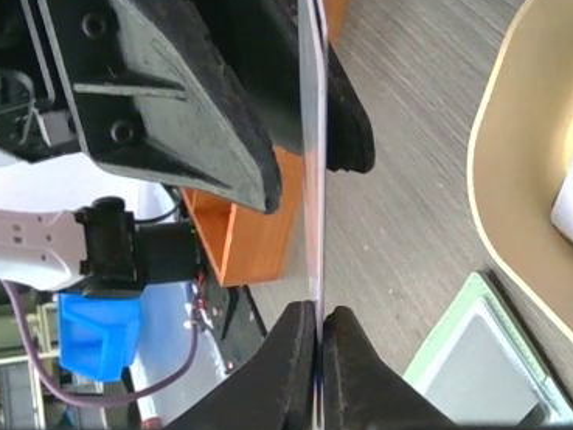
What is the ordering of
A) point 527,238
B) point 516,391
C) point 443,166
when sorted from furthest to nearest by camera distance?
point 443,166
point 516,391
point 527,238

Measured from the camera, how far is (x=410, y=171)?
34.9cm

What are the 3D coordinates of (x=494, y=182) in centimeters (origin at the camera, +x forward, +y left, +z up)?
(23.6, -7.5, 1.2)

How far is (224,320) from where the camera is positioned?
65.0 centimetres

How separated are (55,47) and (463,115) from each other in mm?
186

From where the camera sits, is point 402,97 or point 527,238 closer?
point 527,238

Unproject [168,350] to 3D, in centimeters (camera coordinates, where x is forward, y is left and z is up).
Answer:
(91.4, 15.7, -18.3)

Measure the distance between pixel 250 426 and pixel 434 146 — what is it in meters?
0.268

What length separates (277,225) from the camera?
0.491 meters

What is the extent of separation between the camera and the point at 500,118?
0.750ft

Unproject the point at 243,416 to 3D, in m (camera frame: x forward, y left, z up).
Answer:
(0.083, 0.005, -0.025)

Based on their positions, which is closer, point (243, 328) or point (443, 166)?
point (443, 166)

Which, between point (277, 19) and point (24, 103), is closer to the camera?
point (277, 19)

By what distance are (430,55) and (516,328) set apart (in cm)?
13.8

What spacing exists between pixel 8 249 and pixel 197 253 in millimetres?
190

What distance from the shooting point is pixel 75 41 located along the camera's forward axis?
18.6 cm

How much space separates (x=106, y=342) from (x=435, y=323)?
80.3 cm

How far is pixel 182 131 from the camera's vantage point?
0.175 m

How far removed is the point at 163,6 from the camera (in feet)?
0.518

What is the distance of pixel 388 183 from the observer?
370 mm

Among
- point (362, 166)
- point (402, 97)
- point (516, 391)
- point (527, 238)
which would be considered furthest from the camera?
point (402, 97)

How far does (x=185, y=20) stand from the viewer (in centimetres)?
15.7
